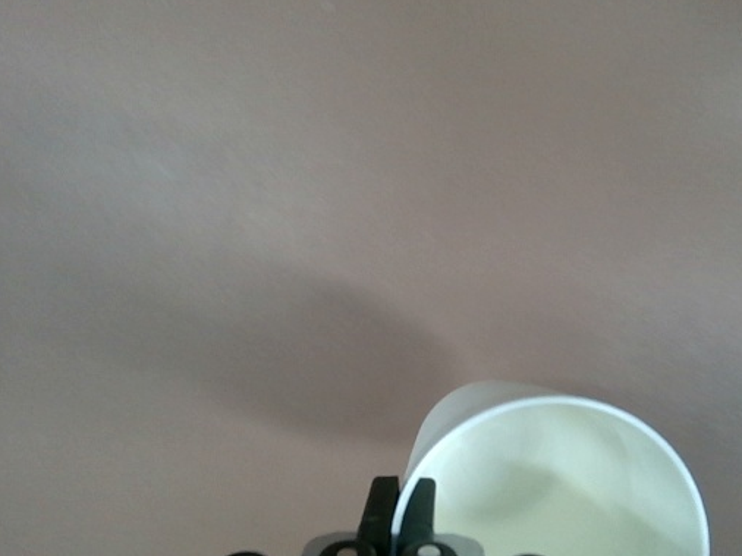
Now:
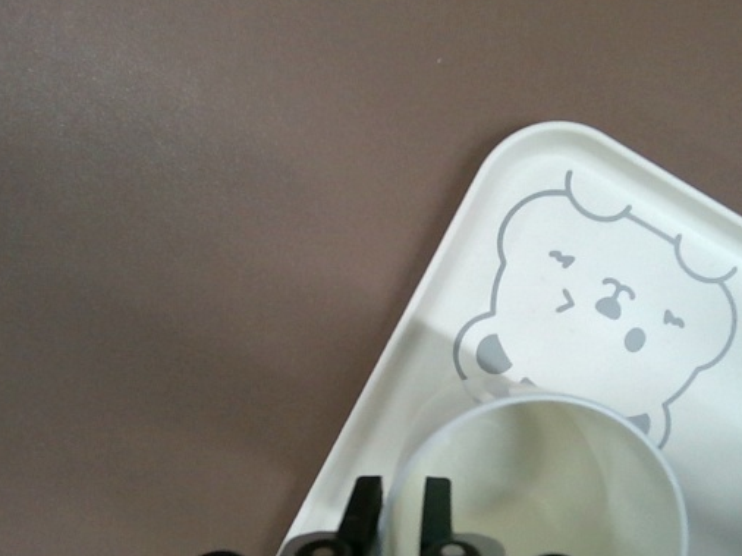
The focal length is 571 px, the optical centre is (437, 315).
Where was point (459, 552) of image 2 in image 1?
on the gripper
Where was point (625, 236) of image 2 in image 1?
out of view
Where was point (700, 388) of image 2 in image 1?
out of view
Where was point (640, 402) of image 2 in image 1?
out of view
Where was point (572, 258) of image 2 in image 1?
out of view
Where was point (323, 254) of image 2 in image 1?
out of view
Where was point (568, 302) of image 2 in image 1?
out of view
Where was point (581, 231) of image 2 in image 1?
out of view
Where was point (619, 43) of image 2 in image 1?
out of view
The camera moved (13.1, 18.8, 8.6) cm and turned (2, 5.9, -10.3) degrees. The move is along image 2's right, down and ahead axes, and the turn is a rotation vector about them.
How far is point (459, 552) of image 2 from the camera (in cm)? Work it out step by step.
Same point in image 1: it moves with the camera, so can't triangulate
Depth by eye: about 11.8 cm
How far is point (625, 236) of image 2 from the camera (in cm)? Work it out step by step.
Same point in image 1: out of view, so can't triangulate
Depth by eye: about 21.7 cm
